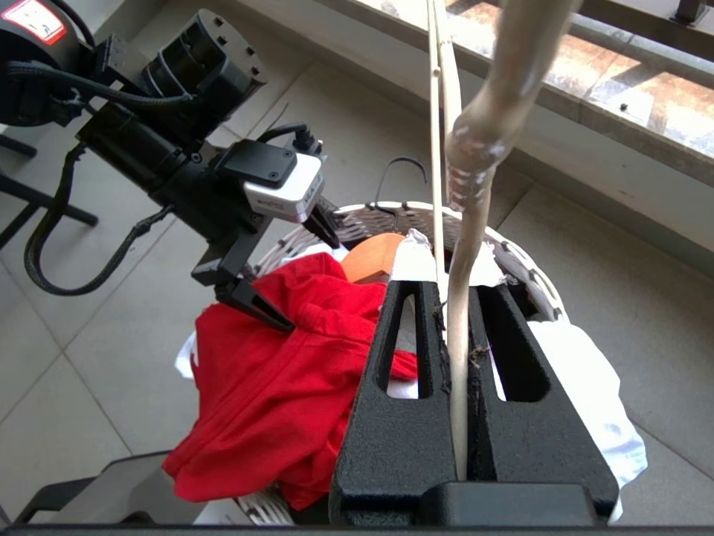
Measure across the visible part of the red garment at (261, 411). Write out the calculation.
True span ≈ 20.6 cm
Opposite edges: (238, 496), (304, 258)
Apparent span = √((304 - 238)² + (496 - 258)²) = 247 px
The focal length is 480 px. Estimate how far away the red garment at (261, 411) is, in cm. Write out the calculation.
Distance from the camera = focal length × true span / apparent span = 480 × 20.6 / 247 = 40.0 cm
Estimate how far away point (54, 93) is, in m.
0.27
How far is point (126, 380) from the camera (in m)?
0.95
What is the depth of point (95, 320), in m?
1.03
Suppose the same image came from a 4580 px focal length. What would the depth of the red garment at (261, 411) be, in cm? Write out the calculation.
Distance from the camera = focal length × true span / apparent span = 4580 × 20.6 / 247 = 382.0 cm
